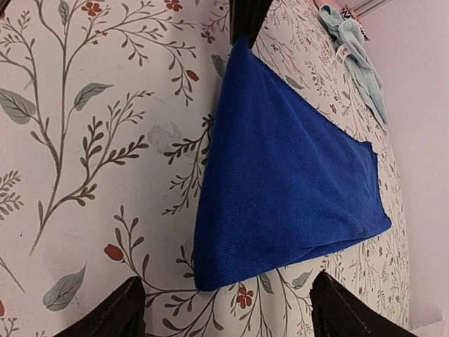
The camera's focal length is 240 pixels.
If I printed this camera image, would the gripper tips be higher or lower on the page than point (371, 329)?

Higher

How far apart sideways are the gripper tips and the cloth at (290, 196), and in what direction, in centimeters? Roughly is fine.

Right 5 centimeters

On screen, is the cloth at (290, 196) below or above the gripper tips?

Above

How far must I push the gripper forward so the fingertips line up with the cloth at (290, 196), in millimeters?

92 millimeters

